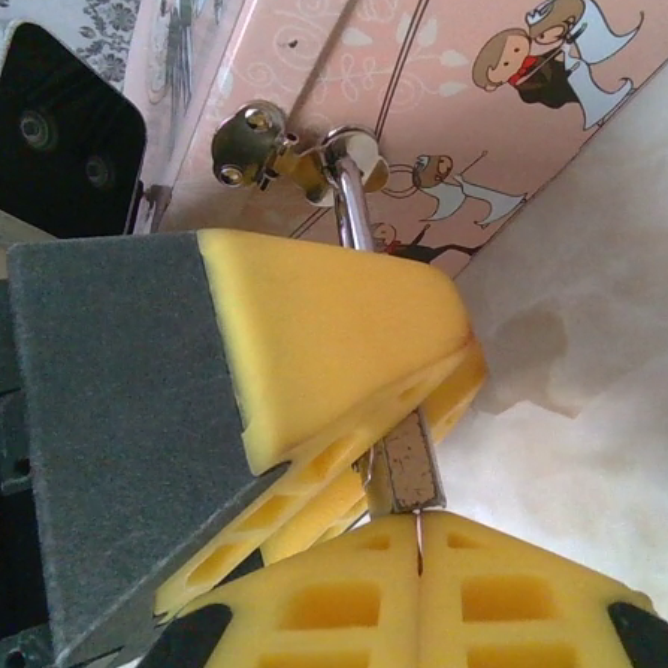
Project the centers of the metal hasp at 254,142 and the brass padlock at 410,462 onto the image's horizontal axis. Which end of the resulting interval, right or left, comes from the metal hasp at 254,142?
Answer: left
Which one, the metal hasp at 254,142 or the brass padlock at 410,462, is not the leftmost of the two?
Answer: the brass padlock
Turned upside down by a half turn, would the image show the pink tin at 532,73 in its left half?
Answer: yes
